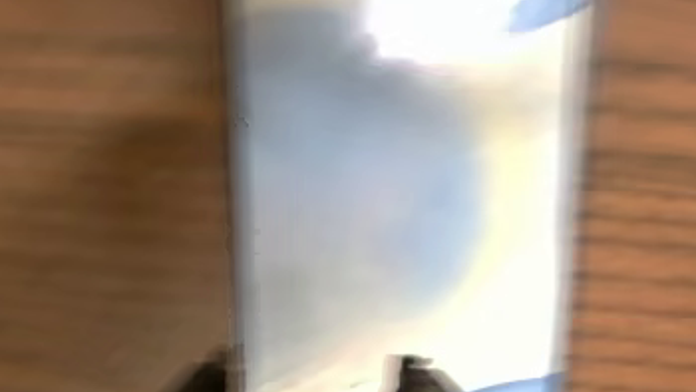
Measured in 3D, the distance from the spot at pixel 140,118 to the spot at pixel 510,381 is 11 cm.
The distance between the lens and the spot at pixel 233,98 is 14 cm.
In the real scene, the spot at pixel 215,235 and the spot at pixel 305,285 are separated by 2 cm, point to point.
